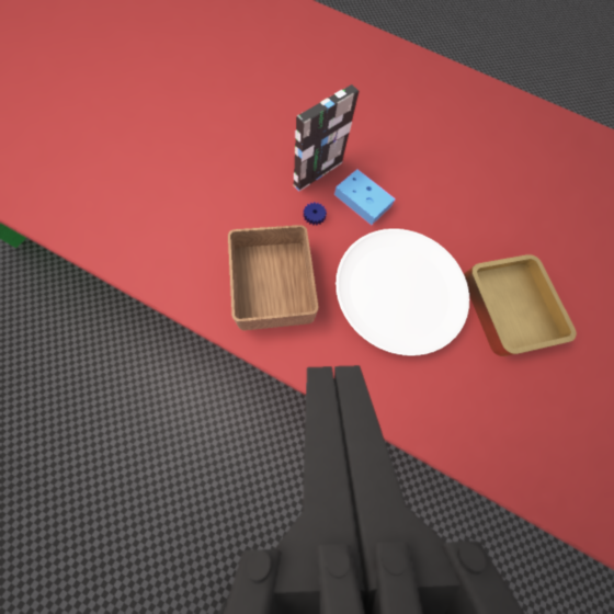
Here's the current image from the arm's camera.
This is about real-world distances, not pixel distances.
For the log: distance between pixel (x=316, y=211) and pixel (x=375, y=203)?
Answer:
Approximately 7 centimeters.
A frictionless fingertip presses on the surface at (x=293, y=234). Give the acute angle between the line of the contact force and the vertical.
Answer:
Approximately 90 deg.
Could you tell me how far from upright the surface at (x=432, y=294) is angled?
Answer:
Approximately 90 deg.
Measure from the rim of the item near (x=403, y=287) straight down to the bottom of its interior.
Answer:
Approximately 1 centimeter.
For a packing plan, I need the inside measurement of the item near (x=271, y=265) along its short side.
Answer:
Approximately 8 centimeters.
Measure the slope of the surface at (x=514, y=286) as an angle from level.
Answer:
Approximately 0 deg.
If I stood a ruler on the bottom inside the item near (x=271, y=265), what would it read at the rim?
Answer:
Approximately 3 centimeters.
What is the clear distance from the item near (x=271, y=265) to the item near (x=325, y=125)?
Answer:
Approximately 7 centimeters.
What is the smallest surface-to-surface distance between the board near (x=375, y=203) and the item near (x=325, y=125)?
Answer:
Approximately 3 centimeters.
